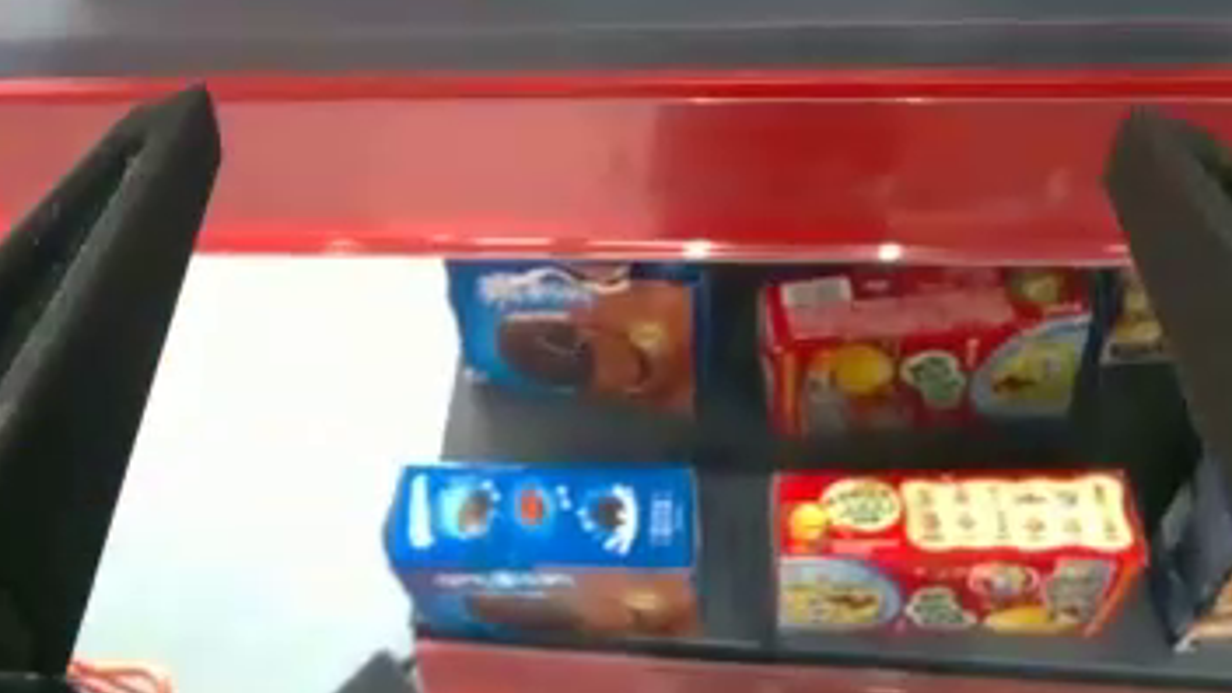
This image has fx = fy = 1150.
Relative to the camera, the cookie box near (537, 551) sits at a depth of 0.480 m.
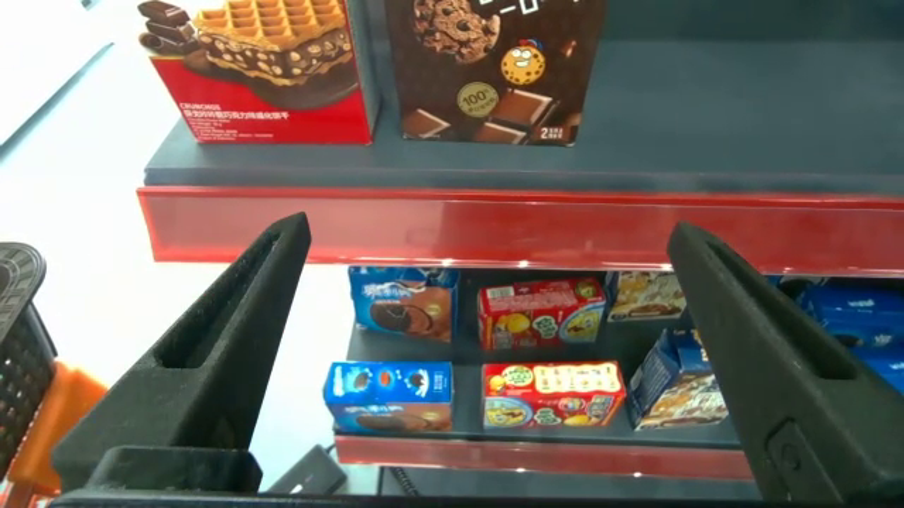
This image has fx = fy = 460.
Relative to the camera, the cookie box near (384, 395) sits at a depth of 0.471 m.
